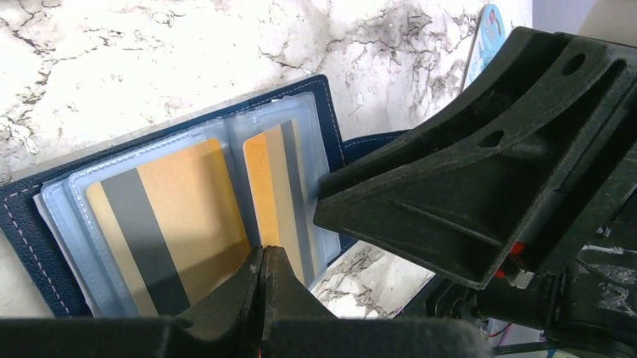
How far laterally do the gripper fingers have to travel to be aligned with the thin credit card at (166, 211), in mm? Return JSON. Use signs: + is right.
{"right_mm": -35}
